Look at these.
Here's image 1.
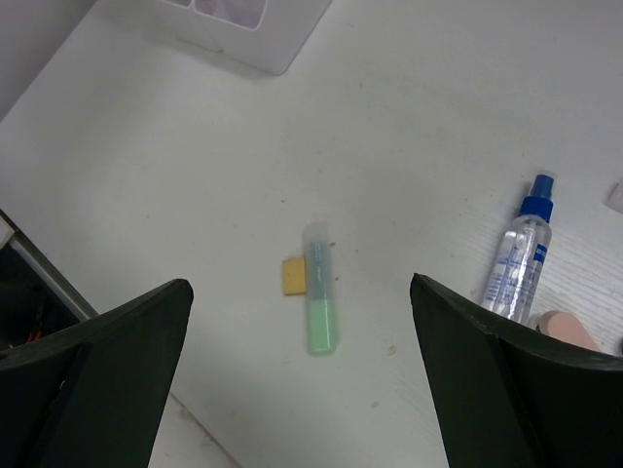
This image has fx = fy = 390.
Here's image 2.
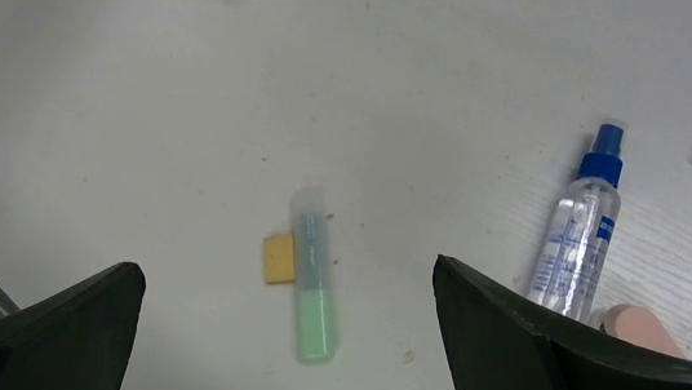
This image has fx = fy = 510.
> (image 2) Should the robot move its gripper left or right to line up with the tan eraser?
right
